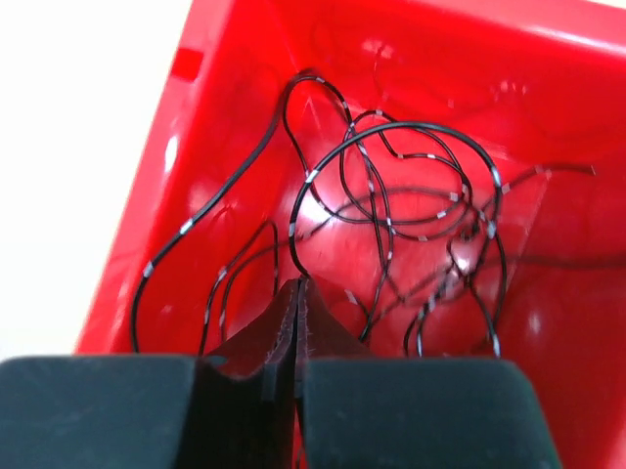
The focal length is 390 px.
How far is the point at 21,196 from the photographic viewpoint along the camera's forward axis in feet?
0.575

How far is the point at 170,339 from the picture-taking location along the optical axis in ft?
0.371

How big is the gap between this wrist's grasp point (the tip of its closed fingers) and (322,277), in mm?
10

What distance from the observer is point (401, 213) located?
0.493 feet

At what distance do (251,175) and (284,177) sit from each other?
1.11 inches

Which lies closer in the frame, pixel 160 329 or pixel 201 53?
pixel 201 53

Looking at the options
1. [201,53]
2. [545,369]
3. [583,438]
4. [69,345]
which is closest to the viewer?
[201,53]

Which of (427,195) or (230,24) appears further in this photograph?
(427,195)

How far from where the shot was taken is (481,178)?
14.6cm

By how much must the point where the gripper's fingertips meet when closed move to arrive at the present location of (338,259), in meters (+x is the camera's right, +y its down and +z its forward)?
(0.015, -0.010, 0.004)

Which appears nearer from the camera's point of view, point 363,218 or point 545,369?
point 545,369

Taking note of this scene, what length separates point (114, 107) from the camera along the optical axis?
169 millimetres

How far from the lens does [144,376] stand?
1.30 inches

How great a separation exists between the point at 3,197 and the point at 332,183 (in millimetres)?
153

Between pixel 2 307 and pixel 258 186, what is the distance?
141 millimetres

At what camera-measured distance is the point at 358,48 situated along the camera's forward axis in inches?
4.39

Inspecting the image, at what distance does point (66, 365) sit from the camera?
0.110ft

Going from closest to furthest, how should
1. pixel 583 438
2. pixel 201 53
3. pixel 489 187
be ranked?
pixel 201 53
pixel 583 438
pixel 489 187

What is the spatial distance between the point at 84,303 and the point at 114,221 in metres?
0.040

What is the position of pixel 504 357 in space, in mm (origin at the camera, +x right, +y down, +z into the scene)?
(71, 45, 143)

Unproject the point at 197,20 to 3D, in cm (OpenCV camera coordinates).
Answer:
(-2.6, -4.8, 8.4)

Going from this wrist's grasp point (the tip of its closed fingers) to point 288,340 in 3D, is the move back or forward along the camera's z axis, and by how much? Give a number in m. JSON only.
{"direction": "back", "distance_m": 0.058}

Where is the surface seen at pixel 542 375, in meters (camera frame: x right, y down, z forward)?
(0.075, 0.045, 0.125)

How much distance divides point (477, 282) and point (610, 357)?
50 millimetres

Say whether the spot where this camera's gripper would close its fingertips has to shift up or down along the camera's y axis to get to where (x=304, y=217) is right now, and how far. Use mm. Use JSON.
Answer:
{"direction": "up", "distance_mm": 27}

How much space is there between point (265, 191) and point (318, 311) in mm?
56

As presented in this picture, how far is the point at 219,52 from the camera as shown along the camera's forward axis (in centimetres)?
8.6
